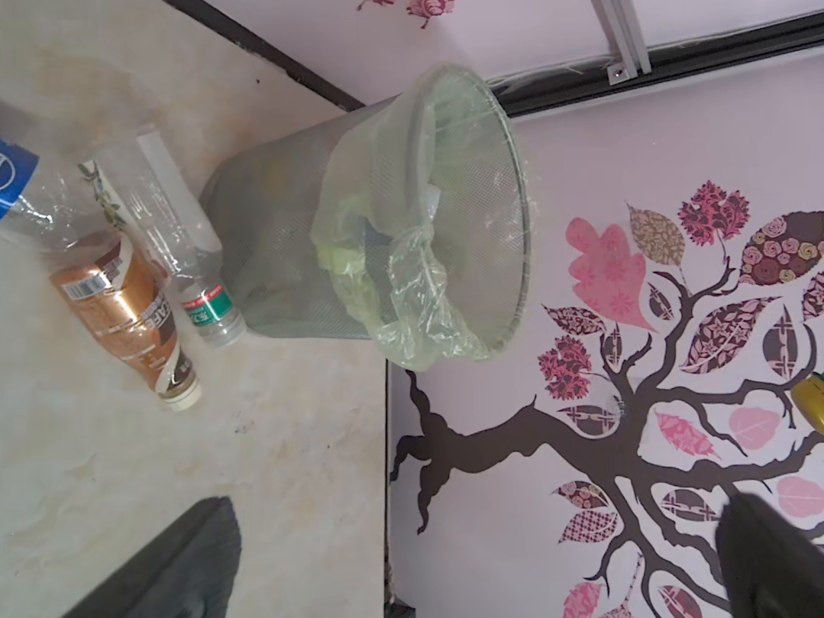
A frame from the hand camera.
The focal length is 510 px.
Q: Of left or right, which half of the picture contains the brown-label bottle at (111, 291)?
A: Left
Q: In standard image coordinates, is the x value of the brown-label bottle at (111, 291) greater than half the image width?
A: No
